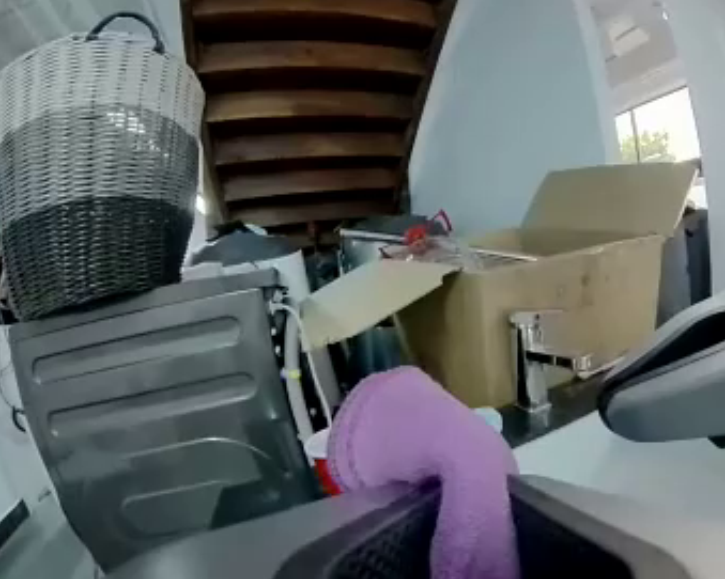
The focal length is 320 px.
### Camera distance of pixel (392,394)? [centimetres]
Somewhere near 11.0 centimetres.

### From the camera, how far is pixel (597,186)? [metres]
About 0.807 metres from the camera.

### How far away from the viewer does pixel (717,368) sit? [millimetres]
Approximately 70 millimetres.

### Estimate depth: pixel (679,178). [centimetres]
Maybe 55.9 centimetres.

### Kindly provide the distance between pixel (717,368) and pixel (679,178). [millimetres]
Close to 897 millimetres.

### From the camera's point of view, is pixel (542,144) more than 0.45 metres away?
yes

